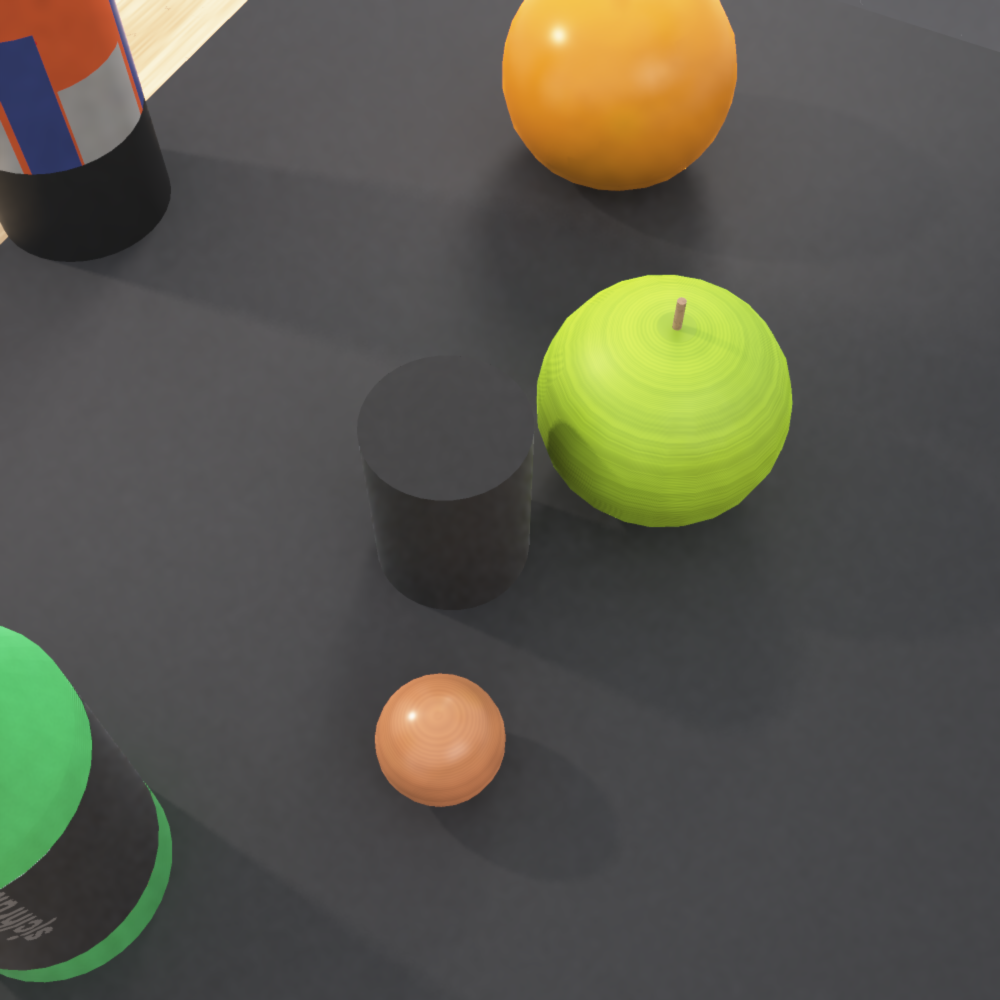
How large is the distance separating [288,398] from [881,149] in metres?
0.24

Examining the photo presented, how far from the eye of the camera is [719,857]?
0.31 m

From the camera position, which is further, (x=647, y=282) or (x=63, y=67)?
(x=63, y=67)

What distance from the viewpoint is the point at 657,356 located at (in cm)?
31.5

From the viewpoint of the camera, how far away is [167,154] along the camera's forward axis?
44.6cm

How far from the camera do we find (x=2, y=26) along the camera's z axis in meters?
0.34

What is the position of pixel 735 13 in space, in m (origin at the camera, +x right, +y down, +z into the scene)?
(0.094, -0.195, 0.488)

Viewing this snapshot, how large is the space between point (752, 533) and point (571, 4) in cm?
17.5

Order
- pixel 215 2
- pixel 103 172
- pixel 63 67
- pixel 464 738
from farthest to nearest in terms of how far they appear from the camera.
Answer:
pixel 215 2
pixel 103 172
pixel 63 67
pixel 464 738

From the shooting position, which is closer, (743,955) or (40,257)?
(743,955)

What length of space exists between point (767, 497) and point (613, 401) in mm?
78

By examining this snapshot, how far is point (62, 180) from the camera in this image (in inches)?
15.27

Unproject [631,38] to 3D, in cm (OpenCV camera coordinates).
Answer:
(4.1, -14.2, 37.7)

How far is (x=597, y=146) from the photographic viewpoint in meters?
0.39

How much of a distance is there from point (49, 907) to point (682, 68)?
0.29m

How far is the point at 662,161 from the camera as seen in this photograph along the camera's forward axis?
40.0 centimetres

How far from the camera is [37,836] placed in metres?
0.23

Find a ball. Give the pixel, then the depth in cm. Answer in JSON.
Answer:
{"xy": [440, 740], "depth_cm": 29.5}
